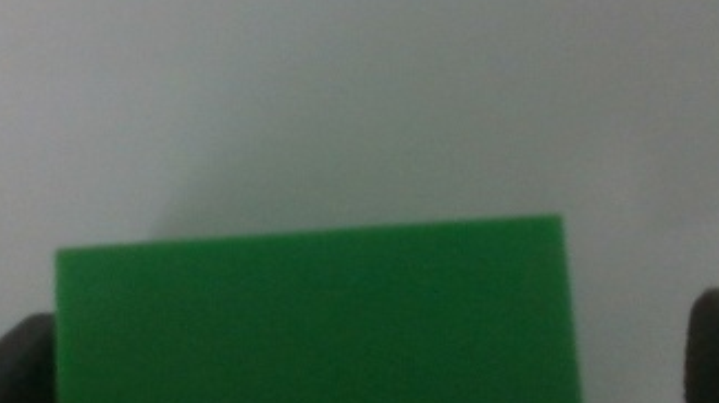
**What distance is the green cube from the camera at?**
roughly 4.2 in

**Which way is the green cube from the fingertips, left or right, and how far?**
0.4 in left

